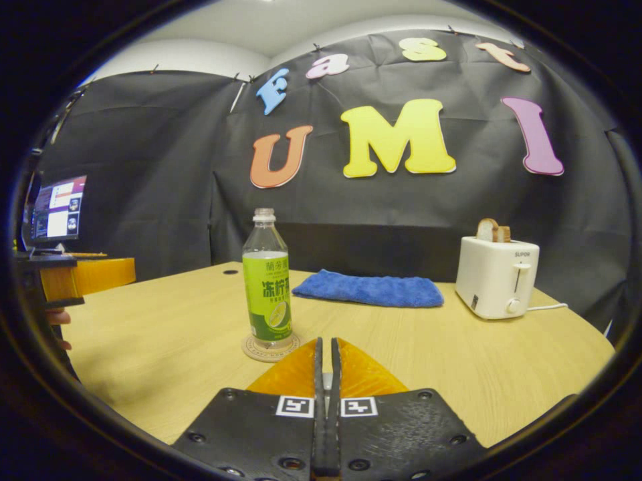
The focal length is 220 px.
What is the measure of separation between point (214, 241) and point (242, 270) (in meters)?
0.382

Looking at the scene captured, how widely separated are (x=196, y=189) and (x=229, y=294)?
2.539ft

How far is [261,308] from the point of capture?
240mm

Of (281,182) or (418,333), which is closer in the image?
(418,333)

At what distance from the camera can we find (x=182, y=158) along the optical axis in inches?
33.79

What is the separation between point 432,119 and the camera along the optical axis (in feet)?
1.604

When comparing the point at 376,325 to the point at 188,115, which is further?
the point at 188,115

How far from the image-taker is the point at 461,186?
46.9 cm

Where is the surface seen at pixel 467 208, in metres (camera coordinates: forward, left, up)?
(0.465, -0.388, 0.100)

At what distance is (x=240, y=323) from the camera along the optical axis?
32.9cm

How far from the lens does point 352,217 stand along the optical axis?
0.645 meters

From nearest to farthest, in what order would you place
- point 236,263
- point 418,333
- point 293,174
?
point 418,333 < point 293,174 < point 236,263

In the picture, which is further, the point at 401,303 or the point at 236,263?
the point at 236,263

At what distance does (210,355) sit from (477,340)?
39.3cm

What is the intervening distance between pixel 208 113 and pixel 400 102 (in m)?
1.069

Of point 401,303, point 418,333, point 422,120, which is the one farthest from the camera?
point 422,120

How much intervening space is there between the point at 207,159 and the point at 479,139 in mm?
1223

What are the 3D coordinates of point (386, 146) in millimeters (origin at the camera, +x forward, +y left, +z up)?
(585, -203, 337)

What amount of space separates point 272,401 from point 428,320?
1.175 ft

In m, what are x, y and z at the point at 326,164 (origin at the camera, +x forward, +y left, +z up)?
(0.696, -0.015, 0.302)

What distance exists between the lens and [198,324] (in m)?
0.309

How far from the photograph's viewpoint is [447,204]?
498mm

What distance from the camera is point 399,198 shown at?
0.573m
